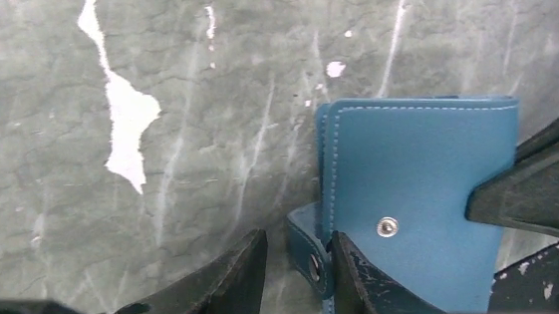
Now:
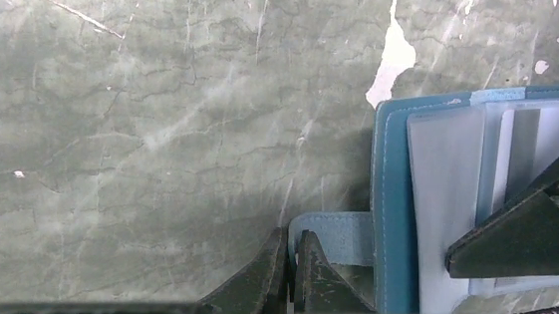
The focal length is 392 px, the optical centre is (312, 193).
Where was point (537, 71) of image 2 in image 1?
[332, 74]
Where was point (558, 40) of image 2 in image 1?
[347, 34]
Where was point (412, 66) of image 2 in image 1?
[157, 116]
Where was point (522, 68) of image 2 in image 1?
[310, 77]
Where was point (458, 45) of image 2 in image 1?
[214, 75]
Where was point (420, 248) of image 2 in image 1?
out of view
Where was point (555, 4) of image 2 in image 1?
out of view
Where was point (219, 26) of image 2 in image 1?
out of view
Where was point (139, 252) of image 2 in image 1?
out of view
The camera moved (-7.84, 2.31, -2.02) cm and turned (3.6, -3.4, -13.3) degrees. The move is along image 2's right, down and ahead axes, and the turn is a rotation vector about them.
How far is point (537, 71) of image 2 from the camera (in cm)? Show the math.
In image 1: (332, 74)
Lens distortion: small
Without the rotation = (332, 74) rotated by (-3.6, 3.4, 13.3) degrees = (379, 110)
Shift in x = 379 − 537 = -158 px
Pixels from centre = 379 − 312 = 67 px
Depth = (focal length × move right − pixels from centre × move ahead) ÷ shift = (392 × (-7.84) − 67 × (-2.02)) ÷ (-158) = (-3073.28 − (-135.34)) ÷ (-158) = -2937.94 ÷ (-158) = 18.6 cm
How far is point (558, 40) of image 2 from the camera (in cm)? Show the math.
In image 1: (347, 34)
Lens distortion: small
Without the rotation = (347, 34) rotated by (-3.6, 3.4, 13.3) degrees = (402, 75)
Shift in x = 402 − 558 = -156 px
Pixels from centre = 402 − 312 = 90 px
Depth = (focal length × move right − pixels from centre × move ahead) ÷ shift = (392 × (-7.84) − 90 × (-2.02)) ÷ (-156) = (-3073.28 − (-181.8)) ÷ (-156) = -2891.48 ÷ (-156) = 18.5 cm
